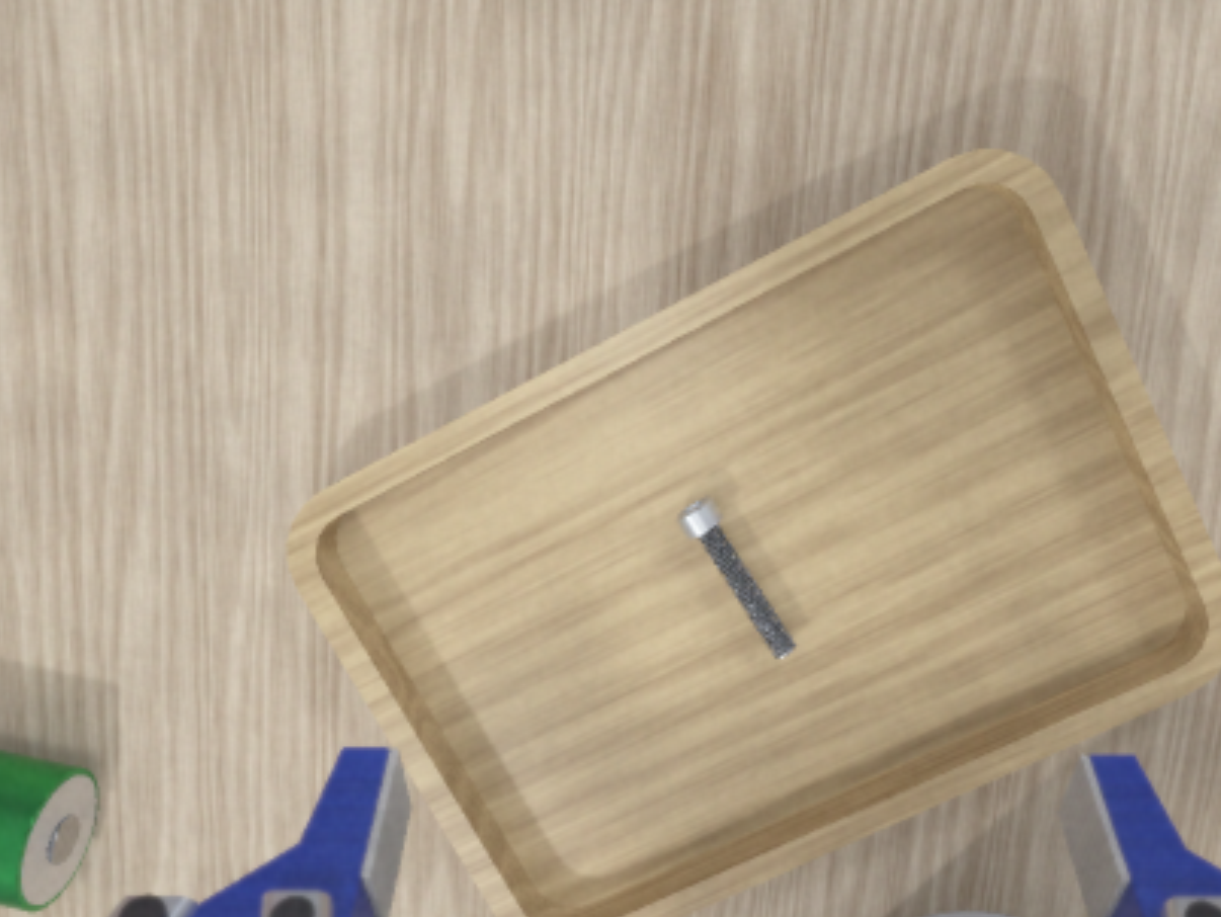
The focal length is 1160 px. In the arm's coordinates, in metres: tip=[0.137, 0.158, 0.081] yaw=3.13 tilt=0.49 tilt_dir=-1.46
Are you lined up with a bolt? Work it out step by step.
Bolt: pixel (736, 572)
Spot straight below the gripper: (740, 551)
Offset right in the image ≈ -0.001 m
Offset up in the image ≈ -0.003 m
Image right, in the arm's axes = (cos(yaw), sin(yaw)) = (cos(3.13), sin(3.13)) = (-1.000, 0.012)
Image up, in the arm's axes = (-sin(yaw), cos(yaw)) = (-0.012, -1.000)
Move = offset right × image right + offset up × image up = -0.001 × (-1.000, 0.012) + (-0.003) × (-0.012, -1.000) = (0.001, 0.003) m
New position = tip + move = (0.137, 0.158) + (0.001, 0.003) = (0.138, 0.161) m
Distance to move = √(0.001² + 0.003²) = 0.003 m
Lined up (within 0.02 m)? 0.003 < 0.02, so yes
